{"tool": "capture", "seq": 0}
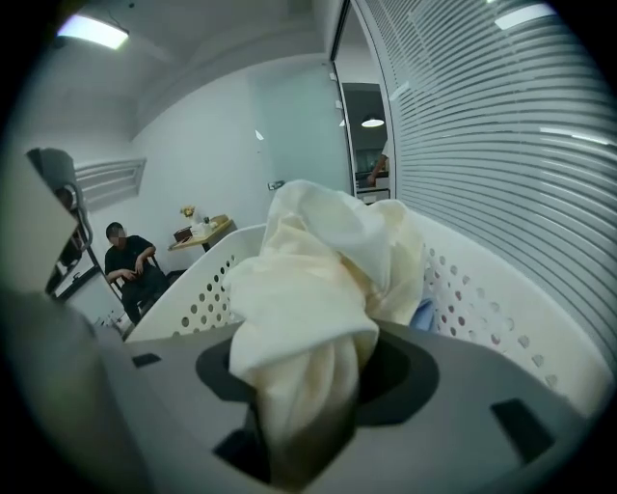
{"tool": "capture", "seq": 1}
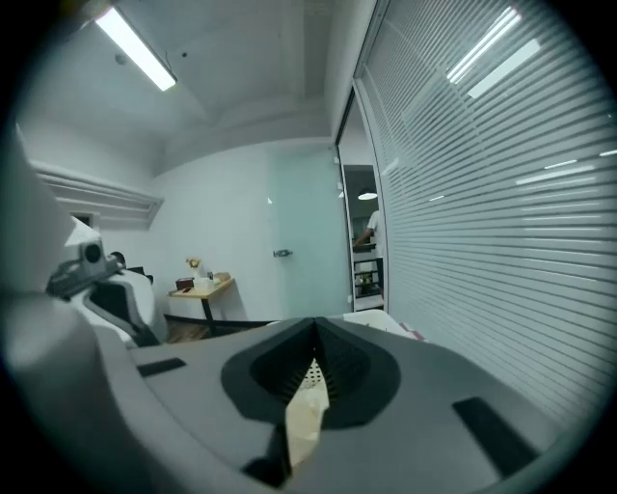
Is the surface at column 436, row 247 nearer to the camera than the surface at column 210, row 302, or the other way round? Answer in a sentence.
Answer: That's the surface at column 436, row 247.
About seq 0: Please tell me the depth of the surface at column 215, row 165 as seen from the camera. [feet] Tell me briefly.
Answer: 5 ft or so.
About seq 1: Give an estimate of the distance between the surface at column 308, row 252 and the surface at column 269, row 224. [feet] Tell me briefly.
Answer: About 2 ft.
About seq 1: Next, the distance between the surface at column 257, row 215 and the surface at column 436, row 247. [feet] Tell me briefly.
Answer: About 6 ft, straight-line.
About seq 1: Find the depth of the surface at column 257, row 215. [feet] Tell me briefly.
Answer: Depth: 6 ft.
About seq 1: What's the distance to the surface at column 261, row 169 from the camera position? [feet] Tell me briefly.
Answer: Somewhere near 6 ft.
